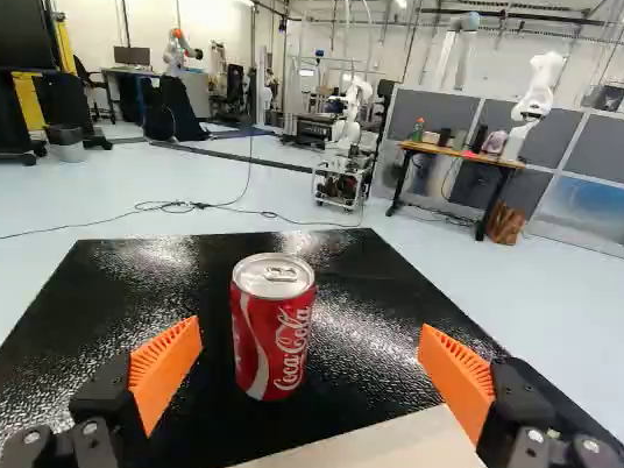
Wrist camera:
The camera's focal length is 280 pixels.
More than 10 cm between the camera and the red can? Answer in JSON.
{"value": true}
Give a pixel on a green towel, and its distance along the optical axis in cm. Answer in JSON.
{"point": null, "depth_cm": null}
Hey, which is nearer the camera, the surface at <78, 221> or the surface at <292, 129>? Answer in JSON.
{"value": "surface at <78, 221>"}
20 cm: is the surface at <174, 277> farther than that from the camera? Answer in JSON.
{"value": true}
